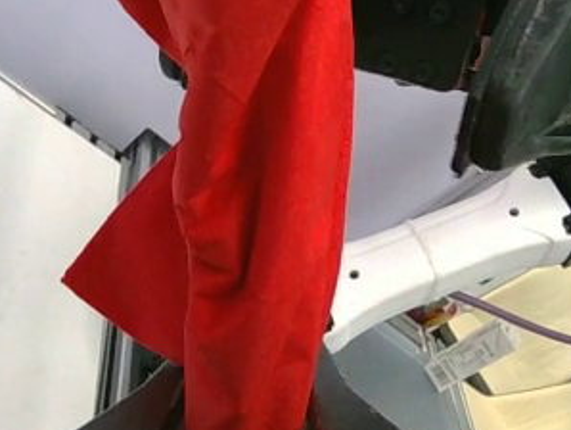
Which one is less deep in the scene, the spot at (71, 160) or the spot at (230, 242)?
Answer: The spot at (230, 242).
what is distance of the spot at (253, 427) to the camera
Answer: 9.1 cm.
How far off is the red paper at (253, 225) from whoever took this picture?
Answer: 9.2 cm.
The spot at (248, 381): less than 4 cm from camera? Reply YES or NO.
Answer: NO.
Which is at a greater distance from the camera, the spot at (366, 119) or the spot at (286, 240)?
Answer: The spot at (366, 119).
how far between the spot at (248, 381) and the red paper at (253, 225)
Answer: 1.9 cm.
